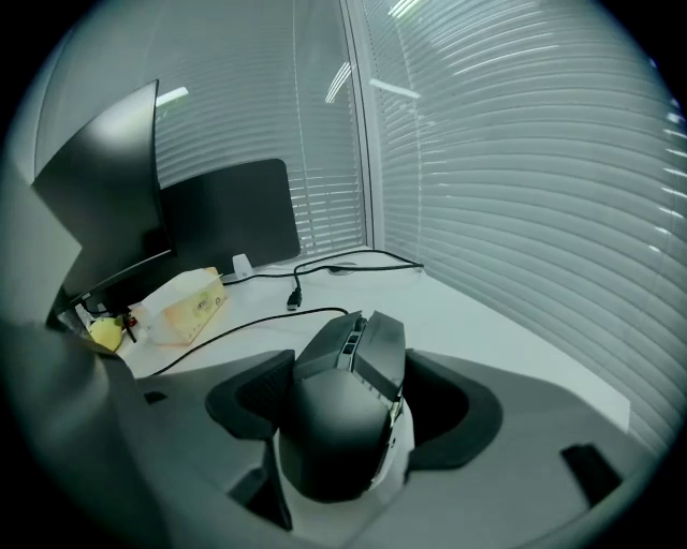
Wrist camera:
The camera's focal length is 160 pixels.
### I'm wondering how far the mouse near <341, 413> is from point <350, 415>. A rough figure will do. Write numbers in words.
Four millimetres

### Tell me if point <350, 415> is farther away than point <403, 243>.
Nope

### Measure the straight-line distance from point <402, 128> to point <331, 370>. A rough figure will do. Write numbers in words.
Four hundred fifty-five millimetres

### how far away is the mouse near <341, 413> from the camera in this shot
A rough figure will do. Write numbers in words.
Fifty-five millimetres

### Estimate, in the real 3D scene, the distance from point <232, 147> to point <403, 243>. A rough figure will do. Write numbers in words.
Four hundred ninety-six millimetres

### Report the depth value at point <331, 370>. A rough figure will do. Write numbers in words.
Seventy millimetres

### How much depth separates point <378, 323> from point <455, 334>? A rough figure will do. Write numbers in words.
Fifty-two millimetres

